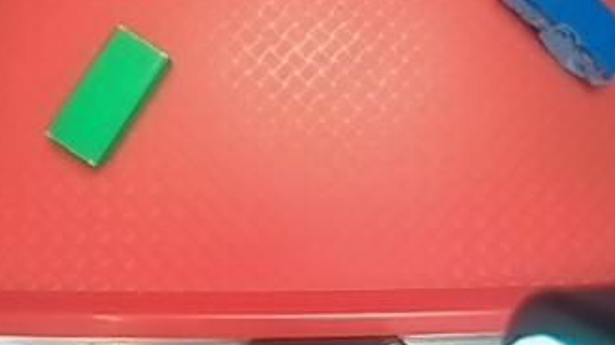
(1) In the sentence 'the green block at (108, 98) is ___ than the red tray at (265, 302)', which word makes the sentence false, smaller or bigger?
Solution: bigger
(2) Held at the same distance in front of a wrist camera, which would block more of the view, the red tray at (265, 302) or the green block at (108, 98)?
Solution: the red tray
